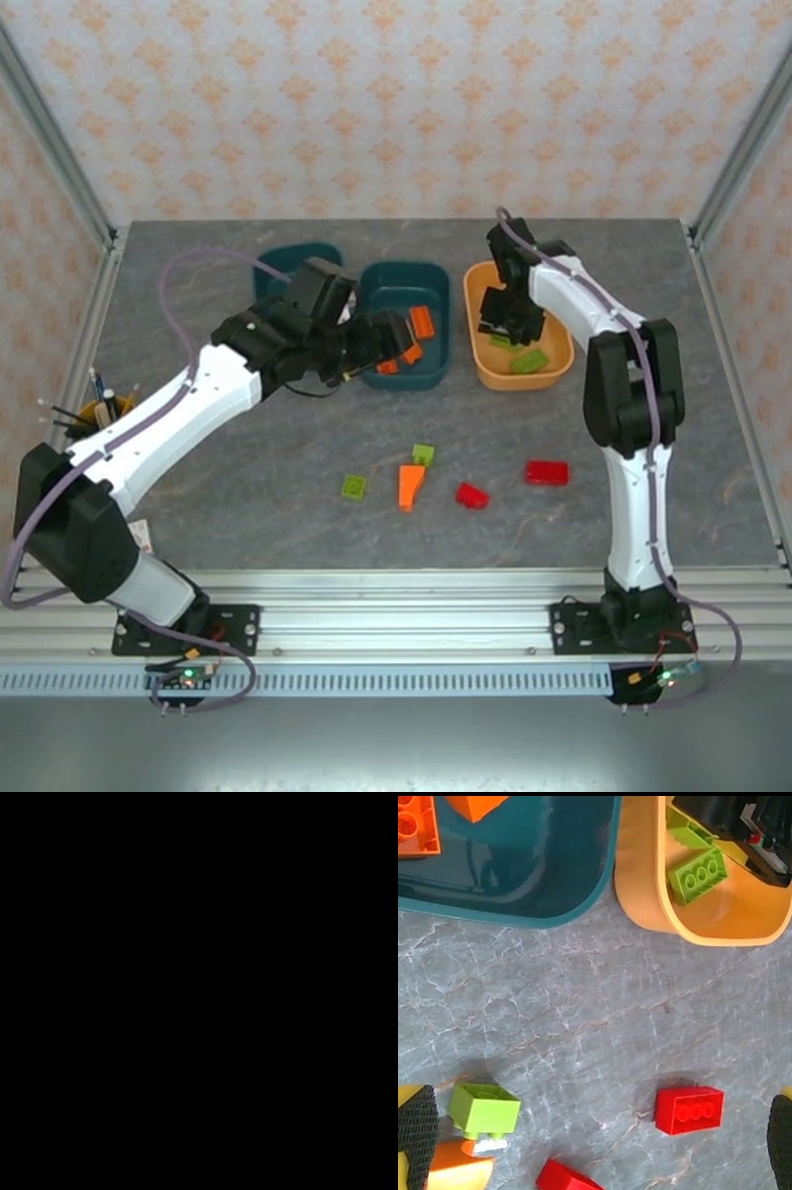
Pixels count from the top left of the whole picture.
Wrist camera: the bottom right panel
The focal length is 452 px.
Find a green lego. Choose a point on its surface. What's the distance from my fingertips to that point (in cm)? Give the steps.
Where the fingertips would meet: pixel (603, 1107), depth ≈ 9.4 cm
Green lego: pixel (485, 1109), depth ≈ 25.9 cm
Ahead = object depth - fingertip depth = 25.9 - 9.4 = 16.5 cm
Right of the fingertips ≈ -6.6 cm
Down from the fingertips ≈ 6.3 cm
Distance = √(ahead² + right² + down²) = √(16.5² + (-6.6)² + 6.3²) = 18.9 cm
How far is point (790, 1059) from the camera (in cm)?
50.8
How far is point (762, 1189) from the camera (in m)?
0.48
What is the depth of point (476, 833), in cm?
28.0
